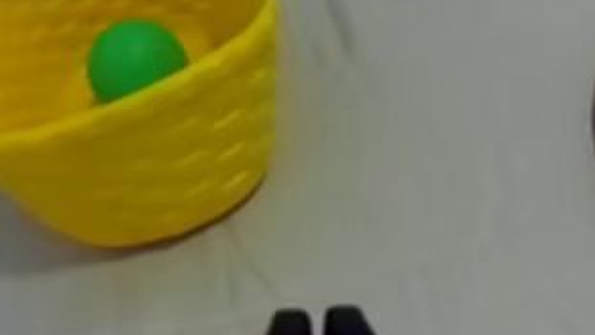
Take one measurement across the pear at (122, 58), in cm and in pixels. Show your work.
Actual size ≈ 6.2 cm
Edge pixels: (88, 76), (172, 34)
Apparent size = √((172 - 88)² + (76 - 34)²) = 94 px
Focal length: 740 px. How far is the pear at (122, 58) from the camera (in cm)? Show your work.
Depth = focal length × actual size / apparent size = 740 × 6.2 / 94 = 48.8 cm
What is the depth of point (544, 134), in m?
0.436
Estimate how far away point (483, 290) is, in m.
0.375
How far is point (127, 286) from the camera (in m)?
0.423
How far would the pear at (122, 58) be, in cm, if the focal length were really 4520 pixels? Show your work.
Depth = focal length × actual size / apparent size = 4520 × 6.2 / 94 = 298.1 cm
